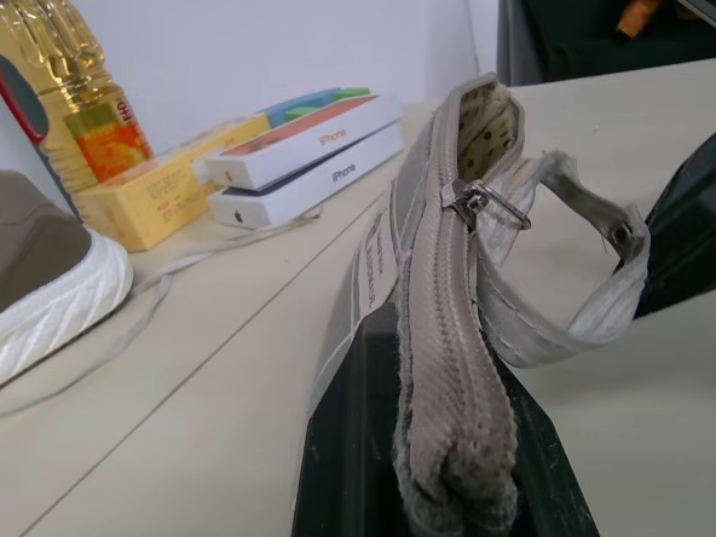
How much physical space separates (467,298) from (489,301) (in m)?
0.027

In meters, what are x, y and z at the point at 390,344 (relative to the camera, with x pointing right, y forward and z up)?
(0.005, 0.075, -0.012)

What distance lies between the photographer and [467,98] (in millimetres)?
136

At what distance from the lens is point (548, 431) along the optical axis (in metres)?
0.064

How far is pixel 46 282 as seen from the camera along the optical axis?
11.87 inches

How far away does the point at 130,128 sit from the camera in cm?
50.2

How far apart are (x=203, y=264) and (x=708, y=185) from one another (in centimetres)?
33.3

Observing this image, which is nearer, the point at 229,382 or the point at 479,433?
the point at 479,433

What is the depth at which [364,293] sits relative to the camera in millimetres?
115

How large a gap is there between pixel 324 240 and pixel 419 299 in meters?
0.286

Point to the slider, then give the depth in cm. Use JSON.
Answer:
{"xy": [475, 203], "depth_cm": 8.6}

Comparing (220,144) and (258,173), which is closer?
(258,173)

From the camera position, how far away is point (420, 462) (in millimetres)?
55

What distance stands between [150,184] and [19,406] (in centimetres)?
22.9

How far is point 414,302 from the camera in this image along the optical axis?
6.6cm

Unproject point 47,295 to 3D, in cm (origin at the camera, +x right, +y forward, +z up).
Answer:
(-19.4, 29.9, -1.7)

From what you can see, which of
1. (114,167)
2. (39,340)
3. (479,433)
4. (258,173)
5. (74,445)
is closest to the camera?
(479,433)

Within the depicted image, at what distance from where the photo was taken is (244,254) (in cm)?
36.5
